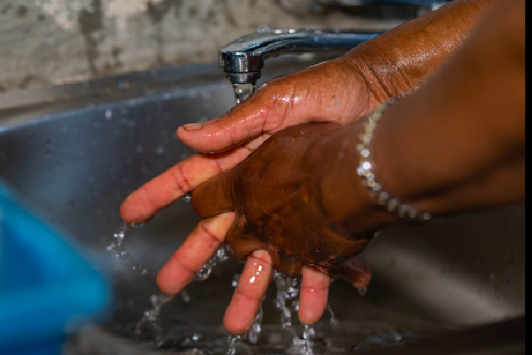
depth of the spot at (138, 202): 0.559 m
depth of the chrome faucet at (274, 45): 0.532 m
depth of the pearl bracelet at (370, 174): 0.408 m
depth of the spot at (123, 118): 0.682 m
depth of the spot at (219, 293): 0.683 m
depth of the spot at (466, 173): 0.384 m
